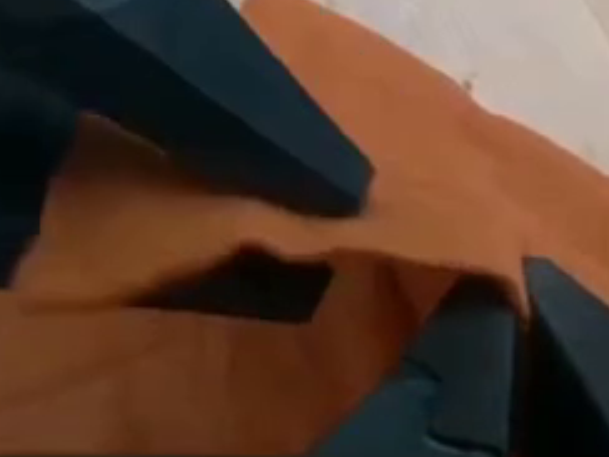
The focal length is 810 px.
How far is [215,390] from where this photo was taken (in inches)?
8.38

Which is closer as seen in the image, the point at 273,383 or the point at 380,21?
the point at 273,383

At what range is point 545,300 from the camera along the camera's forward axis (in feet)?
0.287

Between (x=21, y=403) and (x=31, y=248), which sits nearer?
(x=31, y=248)

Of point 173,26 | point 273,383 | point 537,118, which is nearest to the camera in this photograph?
point 173,26

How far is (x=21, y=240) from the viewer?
0.377ft

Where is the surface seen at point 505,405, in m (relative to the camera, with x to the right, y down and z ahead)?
(0.017, 0.015, 0.067)

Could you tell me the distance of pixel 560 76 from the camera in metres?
0.264

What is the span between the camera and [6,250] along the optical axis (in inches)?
4.53

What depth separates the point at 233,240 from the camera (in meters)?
0.103

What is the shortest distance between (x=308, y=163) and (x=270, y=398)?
0.117 metres

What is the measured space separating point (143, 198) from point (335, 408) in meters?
0.109

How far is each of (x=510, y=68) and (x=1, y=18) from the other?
206 millimetres

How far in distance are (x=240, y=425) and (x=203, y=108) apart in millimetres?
123

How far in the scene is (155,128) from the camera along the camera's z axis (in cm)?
10.2

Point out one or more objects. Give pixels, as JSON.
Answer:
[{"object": "towel", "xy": [438, 283]}]

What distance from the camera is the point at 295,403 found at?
20.6 centimetres

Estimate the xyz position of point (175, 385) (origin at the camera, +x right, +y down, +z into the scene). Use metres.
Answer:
(-0.031, 0.038, 0.214)
